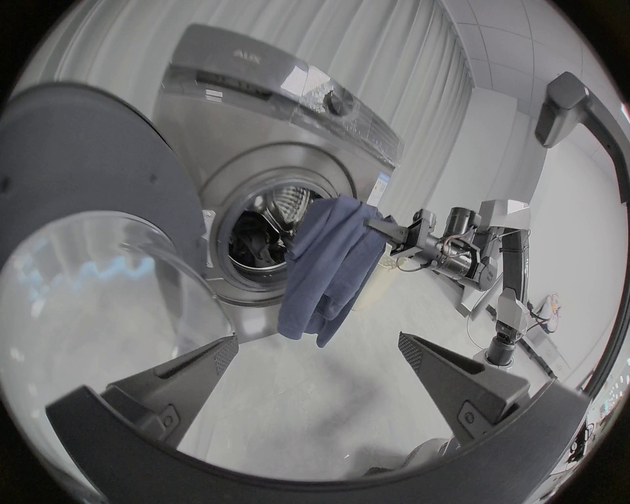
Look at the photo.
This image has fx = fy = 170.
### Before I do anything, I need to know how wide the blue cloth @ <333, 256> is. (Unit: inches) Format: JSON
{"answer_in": 6.0}

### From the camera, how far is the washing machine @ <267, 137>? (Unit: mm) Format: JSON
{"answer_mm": 250}

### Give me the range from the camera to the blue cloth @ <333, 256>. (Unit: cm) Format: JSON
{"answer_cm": 28.6}

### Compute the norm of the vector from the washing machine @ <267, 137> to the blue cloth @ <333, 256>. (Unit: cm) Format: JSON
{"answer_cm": 23.3}

